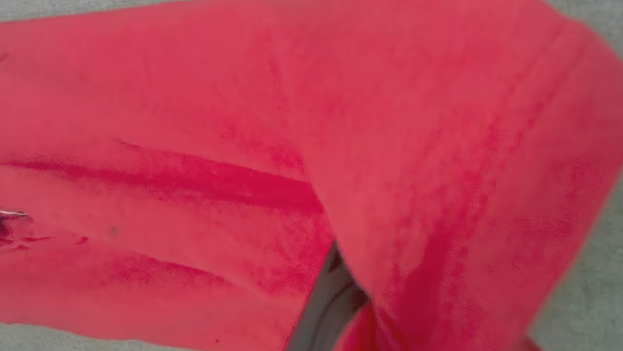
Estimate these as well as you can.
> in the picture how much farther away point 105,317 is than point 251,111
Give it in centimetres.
roughly 5.6cm
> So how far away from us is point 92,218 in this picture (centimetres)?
roughly 20.7cm
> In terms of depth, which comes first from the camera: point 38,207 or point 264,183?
point 264,183
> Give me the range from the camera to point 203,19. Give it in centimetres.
roughly 16.6cm
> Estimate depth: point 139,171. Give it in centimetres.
roughly 20.1cm
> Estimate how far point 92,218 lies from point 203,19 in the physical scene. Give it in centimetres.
roughly 10.5cm
